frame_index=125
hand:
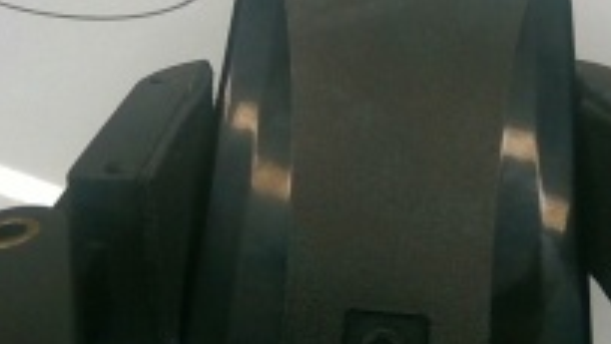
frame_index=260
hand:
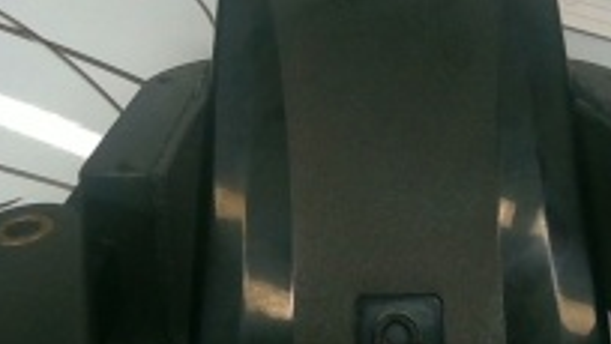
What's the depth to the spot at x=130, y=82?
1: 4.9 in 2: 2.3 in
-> 1
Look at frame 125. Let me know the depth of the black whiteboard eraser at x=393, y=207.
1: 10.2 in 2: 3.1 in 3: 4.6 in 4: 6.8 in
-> 2
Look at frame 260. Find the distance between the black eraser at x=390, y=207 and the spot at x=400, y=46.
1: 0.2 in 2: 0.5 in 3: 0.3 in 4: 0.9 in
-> 4
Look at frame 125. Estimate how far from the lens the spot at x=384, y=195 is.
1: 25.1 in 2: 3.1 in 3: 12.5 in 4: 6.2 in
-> 2
